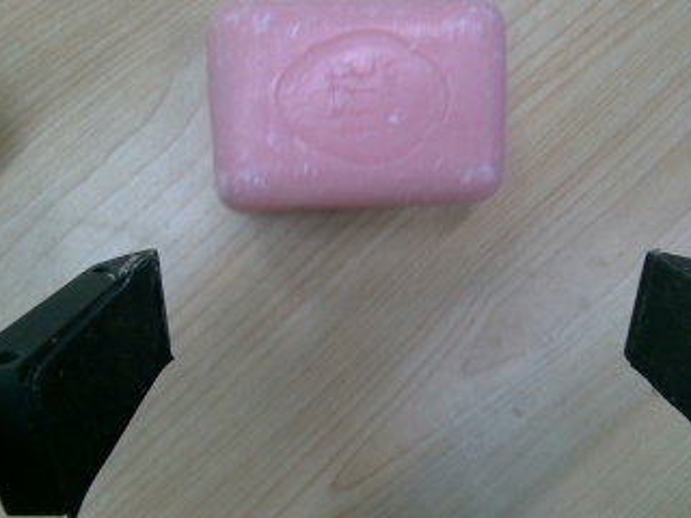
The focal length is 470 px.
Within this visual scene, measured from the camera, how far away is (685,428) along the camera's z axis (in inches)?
6.37

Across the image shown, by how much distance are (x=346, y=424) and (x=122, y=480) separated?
0.08 meters

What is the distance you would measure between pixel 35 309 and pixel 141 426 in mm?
98

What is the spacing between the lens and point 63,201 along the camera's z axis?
14.4 cm

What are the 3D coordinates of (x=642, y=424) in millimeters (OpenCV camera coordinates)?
(103, 57, 161)

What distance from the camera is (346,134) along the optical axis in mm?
116

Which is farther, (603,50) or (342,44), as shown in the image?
(603,50)

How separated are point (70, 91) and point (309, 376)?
4.52 inches

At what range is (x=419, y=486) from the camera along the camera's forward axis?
0.525ft

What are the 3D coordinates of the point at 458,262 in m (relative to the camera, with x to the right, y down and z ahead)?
(0.037, 0.001, 0.152)

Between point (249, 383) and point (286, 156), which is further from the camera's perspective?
point (249, 383)

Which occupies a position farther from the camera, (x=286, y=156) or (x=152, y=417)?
(x=152, y=417)

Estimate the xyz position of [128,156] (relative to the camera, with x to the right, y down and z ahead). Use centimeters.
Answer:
(-6.6, -3.1, 14.3)

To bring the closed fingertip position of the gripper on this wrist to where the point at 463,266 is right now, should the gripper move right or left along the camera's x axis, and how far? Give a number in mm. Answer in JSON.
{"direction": "right", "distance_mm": 28}

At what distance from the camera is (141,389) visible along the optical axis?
0.08m

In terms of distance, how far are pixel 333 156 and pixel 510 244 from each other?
0.07 m

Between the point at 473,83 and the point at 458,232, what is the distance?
0.05 m

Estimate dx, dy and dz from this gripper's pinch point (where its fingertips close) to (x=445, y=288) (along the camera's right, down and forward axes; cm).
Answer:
(2.3, 0.2, 3.9)

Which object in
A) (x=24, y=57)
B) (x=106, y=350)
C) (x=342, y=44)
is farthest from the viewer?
(x=24, y=57)

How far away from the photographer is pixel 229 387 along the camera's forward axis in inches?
6.01

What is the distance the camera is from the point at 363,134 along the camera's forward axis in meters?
0.12

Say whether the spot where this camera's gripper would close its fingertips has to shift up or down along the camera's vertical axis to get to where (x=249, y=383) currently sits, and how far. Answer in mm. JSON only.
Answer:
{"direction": "down", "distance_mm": 33}

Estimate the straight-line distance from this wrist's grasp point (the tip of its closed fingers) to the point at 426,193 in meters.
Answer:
0.03

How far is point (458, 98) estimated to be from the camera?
0.380ft

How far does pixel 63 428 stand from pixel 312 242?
0.10 meters

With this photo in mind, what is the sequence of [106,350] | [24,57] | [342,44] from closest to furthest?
[106,350], [342,44], [24,57]

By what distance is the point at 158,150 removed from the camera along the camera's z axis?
0.471 ft
